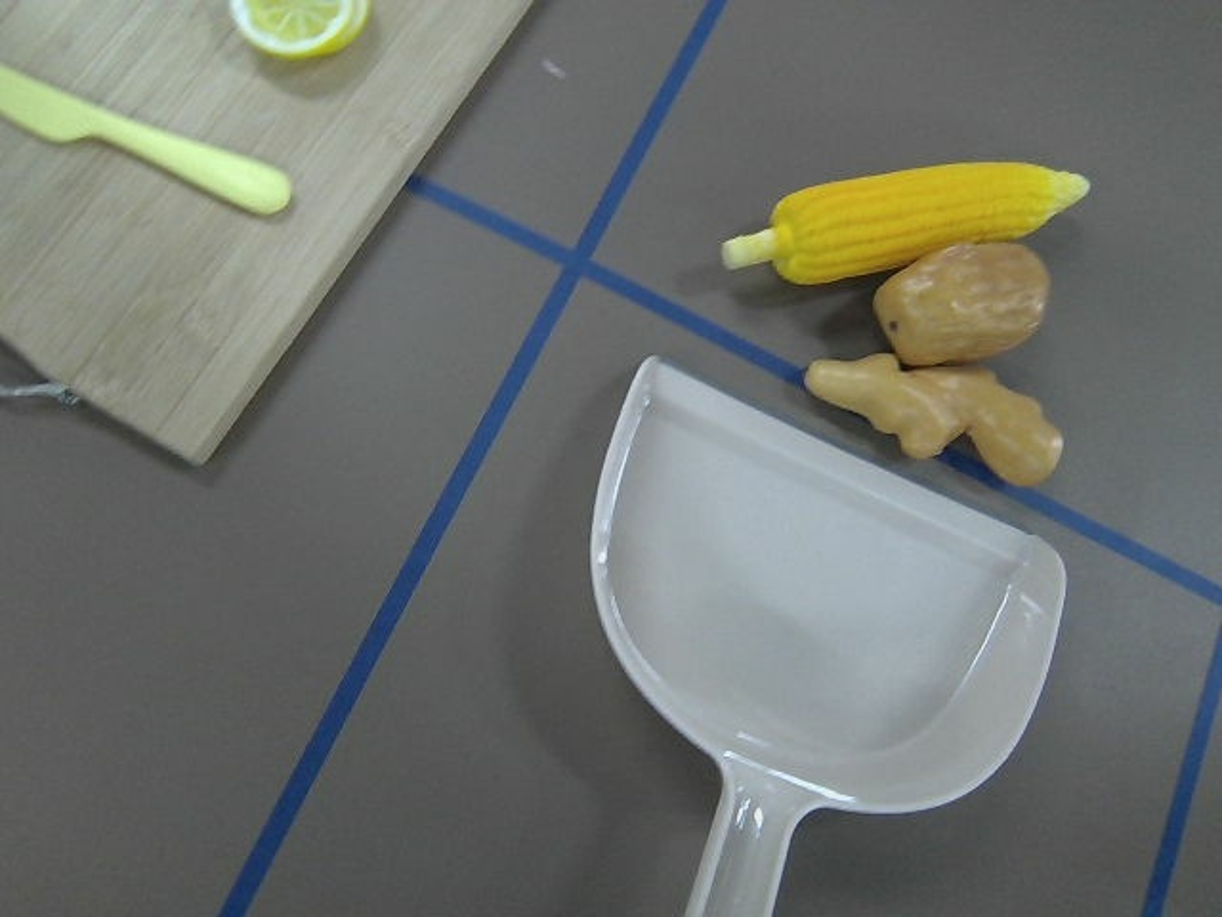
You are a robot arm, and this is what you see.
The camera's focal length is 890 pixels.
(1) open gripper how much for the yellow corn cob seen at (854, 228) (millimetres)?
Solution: Somewhere near 45 millimetres.
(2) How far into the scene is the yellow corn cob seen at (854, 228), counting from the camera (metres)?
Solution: Somewhere near 0.433 metres.
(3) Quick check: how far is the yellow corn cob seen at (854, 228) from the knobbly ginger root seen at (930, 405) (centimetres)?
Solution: That's roughly 9.5 centimetres.
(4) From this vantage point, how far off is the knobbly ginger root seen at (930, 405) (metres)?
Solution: 0.442 metres.
